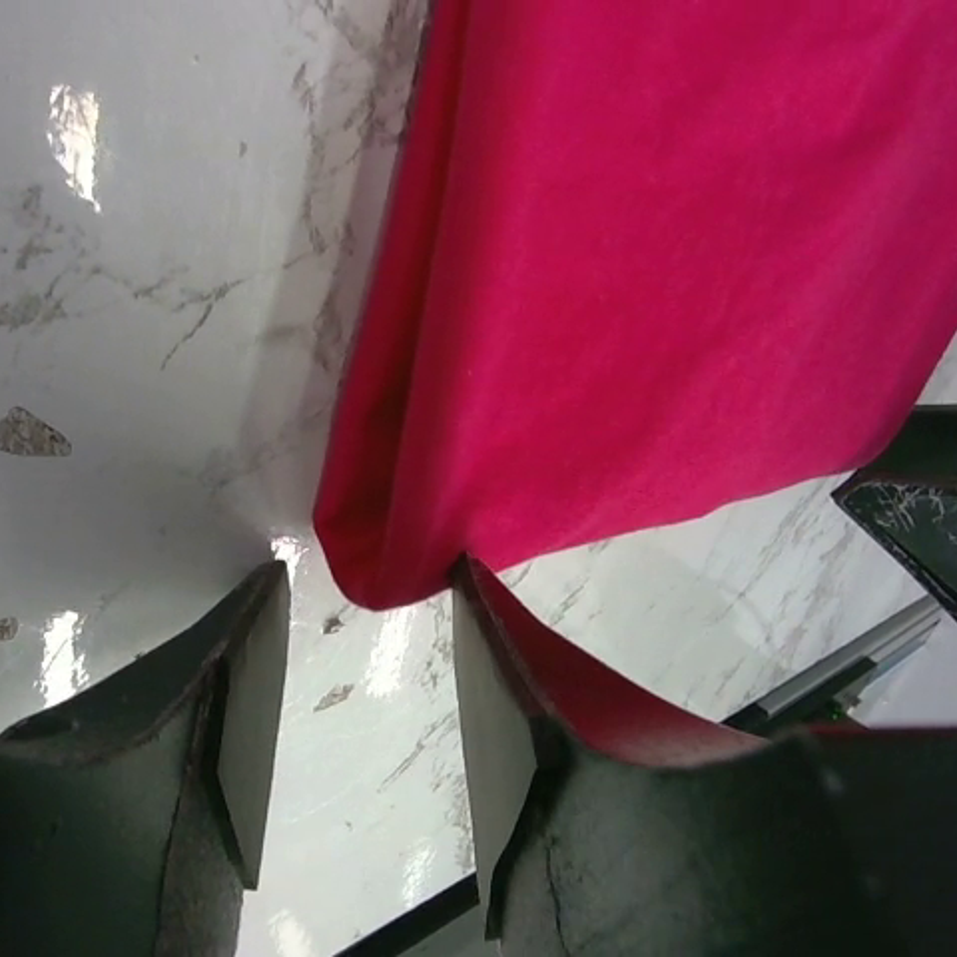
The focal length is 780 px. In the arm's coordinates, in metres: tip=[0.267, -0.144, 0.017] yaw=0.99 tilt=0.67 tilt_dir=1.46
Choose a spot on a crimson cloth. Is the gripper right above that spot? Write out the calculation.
Crimson cloth: at (692, 238)
Spot straight below the gripper: (364, 579)
Offset right in the picture ≈ 0.071 m
Offset up in the picture ≈ 0.055 m
Picture right, in the arm's axes = (cos(yaw), sin(yaw)) = (cos(0.99), sin(0.99)) = (0.549, 0.836)
Picture up, in the arm's axes = (-sin(yaw), cos(yaw)) = (-0.836, 0.549)
Move = offset right × picture right + offset up × picture up = 0.071 × (0.549, 0.836) + 0.055 × (-0.836, 0.549) = (-0.007, 0.090) m
New position = tip + move = (0.267, -0.144) + (-0.007, 0.090) = (0.260, -0.054) m
Distance to move = √((-0.007)² + 0.090²) = 0.090 m
Lined up (within 0.02 m)? 0.090 ≥ 0.02, so no
